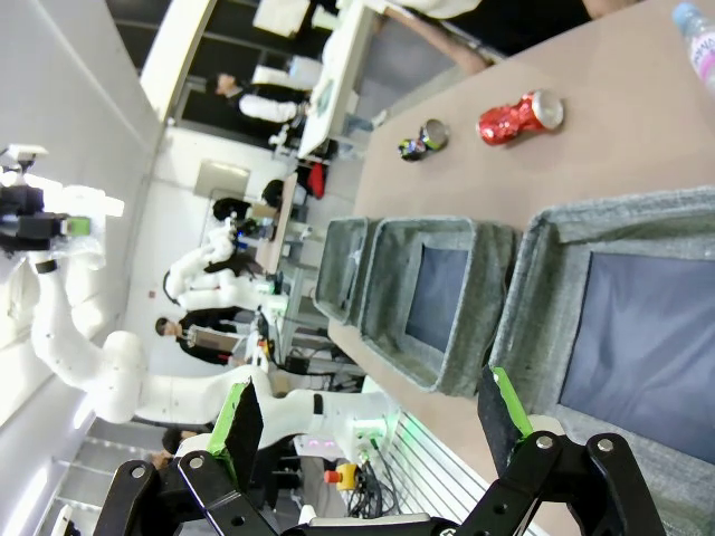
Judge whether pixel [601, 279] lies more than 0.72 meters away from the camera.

No

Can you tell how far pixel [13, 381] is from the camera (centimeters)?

213.7 centimeters

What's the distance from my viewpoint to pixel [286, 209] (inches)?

94.5 inches

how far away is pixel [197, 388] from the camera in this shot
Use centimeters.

91.9 centimeters

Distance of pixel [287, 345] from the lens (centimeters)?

250.5 centimeters

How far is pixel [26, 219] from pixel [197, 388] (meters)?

0.620 meters

